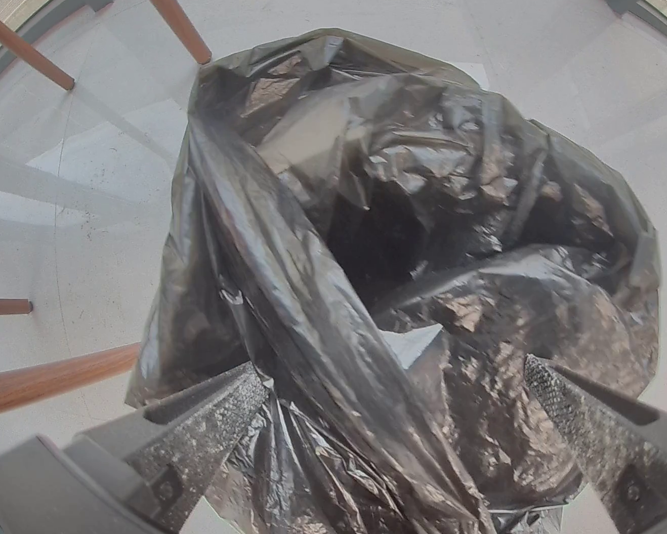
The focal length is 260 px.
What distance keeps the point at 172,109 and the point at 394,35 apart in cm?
36.5

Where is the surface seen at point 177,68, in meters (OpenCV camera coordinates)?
(-0.267, -0.299, 0.330)

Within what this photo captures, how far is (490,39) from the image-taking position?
0.31 m

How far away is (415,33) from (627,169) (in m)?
0.52

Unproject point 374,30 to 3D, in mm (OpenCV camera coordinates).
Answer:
(46, -377, 320)

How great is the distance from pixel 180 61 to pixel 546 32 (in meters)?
0.72

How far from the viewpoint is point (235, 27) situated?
0.33 m

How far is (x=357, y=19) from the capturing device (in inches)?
12.60

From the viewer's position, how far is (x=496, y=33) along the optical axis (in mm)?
310

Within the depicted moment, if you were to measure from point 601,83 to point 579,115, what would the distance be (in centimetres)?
17.3

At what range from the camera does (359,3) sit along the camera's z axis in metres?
0.32

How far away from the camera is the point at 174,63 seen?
13.00 inches

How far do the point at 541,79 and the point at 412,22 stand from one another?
0.27 m

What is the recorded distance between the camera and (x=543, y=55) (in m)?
0.31

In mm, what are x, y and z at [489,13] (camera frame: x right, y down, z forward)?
(278, -495, 309)

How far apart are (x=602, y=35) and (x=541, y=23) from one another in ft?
0.88

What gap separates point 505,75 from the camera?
313 mm

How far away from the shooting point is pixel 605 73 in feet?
0.97
